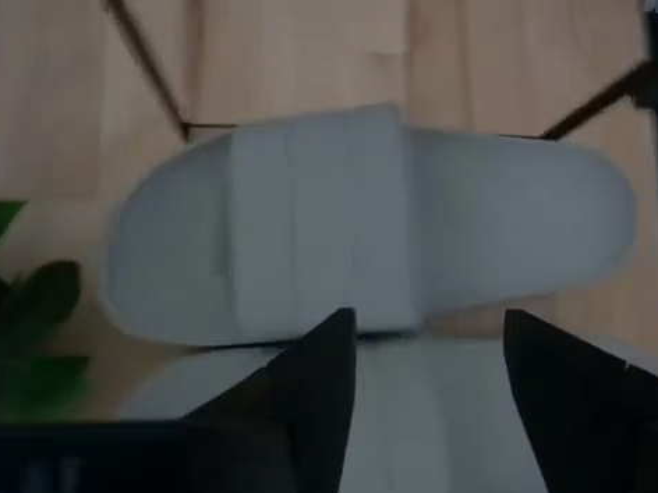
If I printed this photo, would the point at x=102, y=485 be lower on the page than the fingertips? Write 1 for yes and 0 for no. 1.
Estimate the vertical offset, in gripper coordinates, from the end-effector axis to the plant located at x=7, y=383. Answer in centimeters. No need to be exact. Shift 5 cm down.
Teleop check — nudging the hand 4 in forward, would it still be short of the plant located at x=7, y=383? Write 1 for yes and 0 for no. 0
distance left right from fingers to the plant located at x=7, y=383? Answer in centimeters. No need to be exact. 16 cm to the left or so.
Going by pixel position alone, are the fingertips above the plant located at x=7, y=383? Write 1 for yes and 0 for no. 1.
